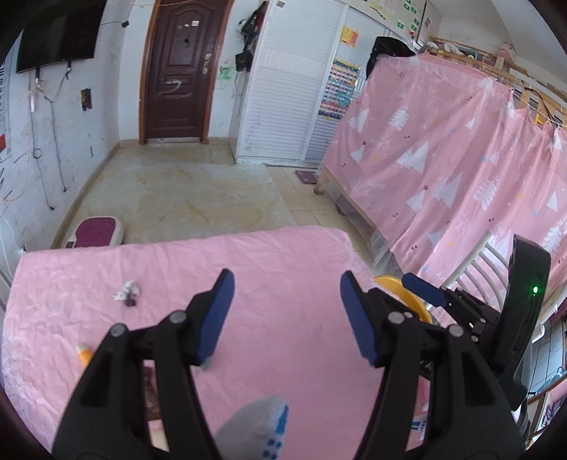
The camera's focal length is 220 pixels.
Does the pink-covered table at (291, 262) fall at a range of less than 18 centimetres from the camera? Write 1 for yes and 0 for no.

0

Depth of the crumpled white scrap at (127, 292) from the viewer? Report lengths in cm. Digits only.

18.8

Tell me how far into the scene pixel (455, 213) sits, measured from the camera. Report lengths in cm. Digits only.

89.9

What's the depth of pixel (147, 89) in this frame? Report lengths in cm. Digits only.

174.2

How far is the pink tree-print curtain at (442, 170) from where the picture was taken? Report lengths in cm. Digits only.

99.3

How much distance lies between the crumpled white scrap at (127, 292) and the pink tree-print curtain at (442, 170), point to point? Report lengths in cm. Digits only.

139.8

